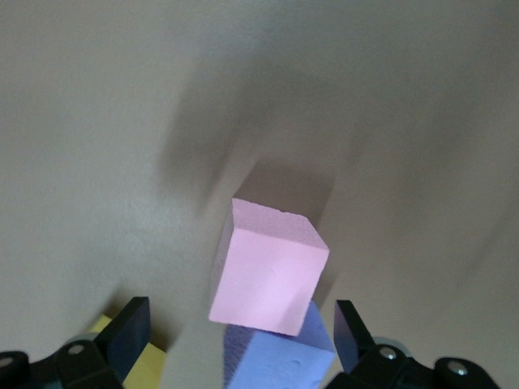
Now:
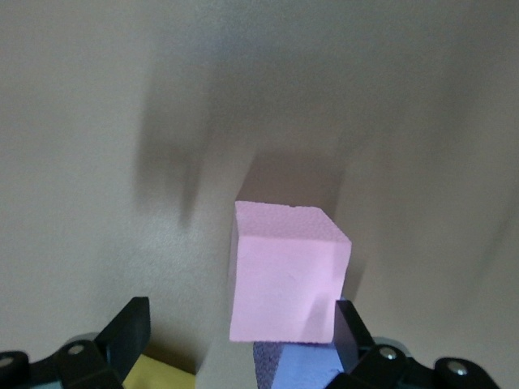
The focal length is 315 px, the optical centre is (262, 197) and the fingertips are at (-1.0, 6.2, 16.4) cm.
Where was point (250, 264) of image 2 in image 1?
[239, 254]
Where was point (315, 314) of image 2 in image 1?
[288, 308]
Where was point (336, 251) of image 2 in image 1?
[315, 256]
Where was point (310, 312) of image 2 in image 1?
[284, 306]
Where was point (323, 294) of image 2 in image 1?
[299, 292]
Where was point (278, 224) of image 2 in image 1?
[268, 224]
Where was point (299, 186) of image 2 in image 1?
[291, 194]
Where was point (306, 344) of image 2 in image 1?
[276, 334]
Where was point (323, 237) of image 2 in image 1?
[305, 241]
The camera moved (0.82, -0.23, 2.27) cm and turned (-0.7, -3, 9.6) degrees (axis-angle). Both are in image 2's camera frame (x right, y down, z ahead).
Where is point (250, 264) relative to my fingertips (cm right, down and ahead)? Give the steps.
In image 1: (239, 254)
Lens distortion: small
Corrected for the turn = (239, 254) rotated by (0.7, 3, -9.6) degrees = (265, 252)
Disparity in x = 265 - 250 = 15 px
Pixels from centre = 265 - 262 = 3 px
Depth = (focal length * move right - pixels from centre * move ahead) / disparity = (315 * 0.82 - 3 * 2.27) / 15 = (258.3 - 6.81) / 15 = 251.49 / 15 = 16.8 cm
Right of the camera = (x - centre x) * depth / focal length = (250 - 262) * 16.8 / 315 = -0.6 cm
Down from the camera = (y - centre y) * depth / focal length = (264 - 197) * 16.8 / 315 = 3.6 cm
Offset = (right, down, depth) - fingertips = (-0.6, 3.6, 16.8) - (-1.0, 6.2, 16.4) = (0.4, -2.6, 0.4) cm
If I closed now, would that point be between the fingertips? no
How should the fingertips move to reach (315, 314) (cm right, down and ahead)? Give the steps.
In image 1: (288, 308)
Lens distortion: small
Corrected for the turn = (288, 308) rotated by (0.7, 3, -9.6) degrees = (322, 297)
Disparity in y = 297 - 314 = -17 px
Pixels from centre = 297 - 197 = 100 px
Depth = (focal length * move down - pixels from centre * move ahead) / disparity = (315 * (-0.23) - 100 * 2.27) / (-17) = (-72.45 - 227) / (-17) = -299.45 / (-17) = 17.6 cm
Right of the camera = (x - centre x) * depth / focal length = (315 - 262) * 17.6 / 315 = 3.0 cm
Down from the camera = (y - centre y) * depth / focal length = (314 - 197) * 17.6 / 315 = 6.5 cm
Offset = (right, down, depth) - fingertips = (3.0, 6.5, 17.6) - (-1.0, 6.2, 16.4) = (4.0, 0.3, 1.2) cm
If I closed now, would that point be between the fingertips? maybe
